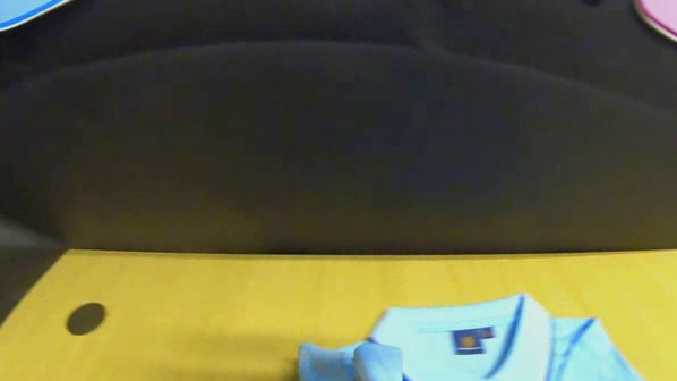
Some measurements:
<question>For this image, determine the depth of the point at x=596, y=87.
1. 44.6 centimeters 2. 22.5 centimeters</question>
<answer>2.</answer>
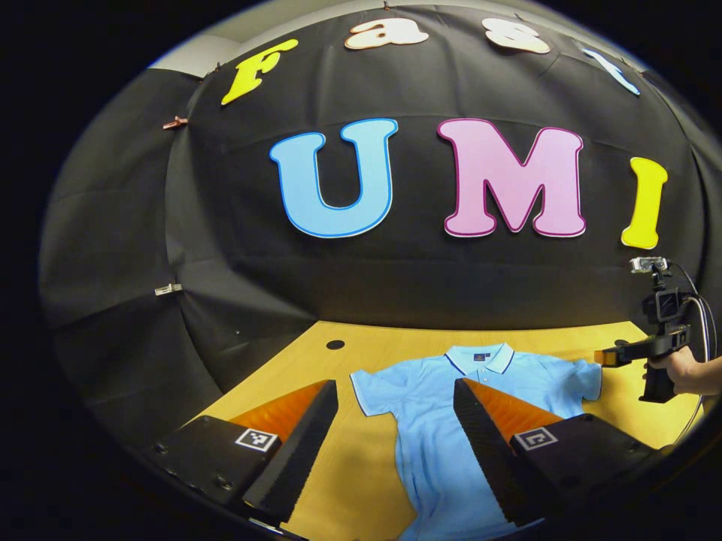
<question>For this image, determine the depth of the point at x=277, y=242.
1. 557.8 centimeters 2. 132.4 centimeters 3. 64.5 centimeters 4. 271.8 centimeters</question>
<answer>3.</answer>
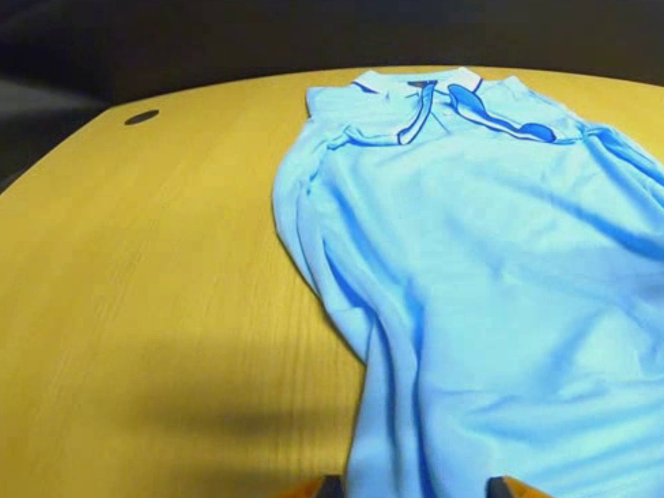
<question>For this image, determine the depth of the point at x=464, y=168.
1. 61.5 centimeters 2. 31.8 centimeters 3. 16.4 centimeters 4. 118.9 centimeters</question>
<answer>2.</answer>
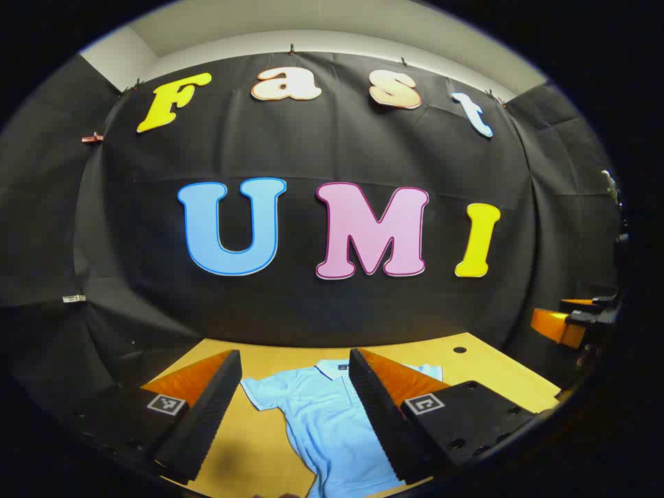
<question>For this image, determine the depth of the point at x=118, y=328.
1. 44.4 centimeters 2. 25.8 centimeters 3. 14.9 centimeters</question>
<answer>1.</answer>
